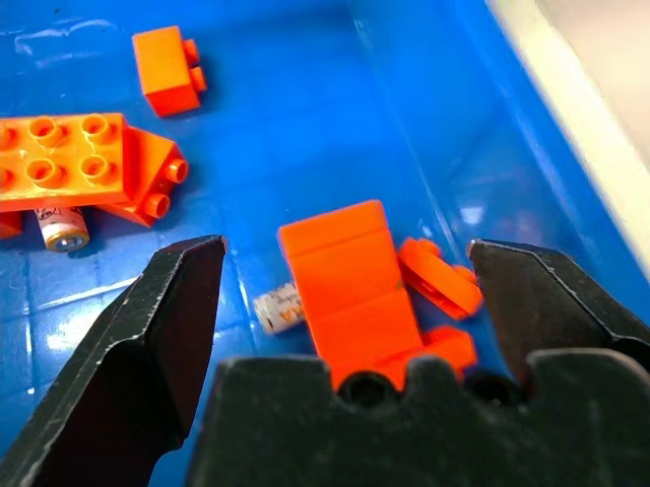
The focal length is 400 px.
distance camera the point at 580,254
I need it in mm. Just the number.
Answer:
97
What's the range from the camera to the point at 267,333, in mm? Just the number.
Answer:
144
What is the depth value of the point at 299,307, in mm? Just the number.
Answer:
134
Between the point at 350,190 and the point at 129,303, what's closest to the camera?
Answer:
point at 129,303
Depth of the point at 331,290 from the viewer, in mm? Just the number.
Answer:
122
If I'm looking through this camera, how far away is the point at 529,326, in mm? Just the number.
Answer:
78
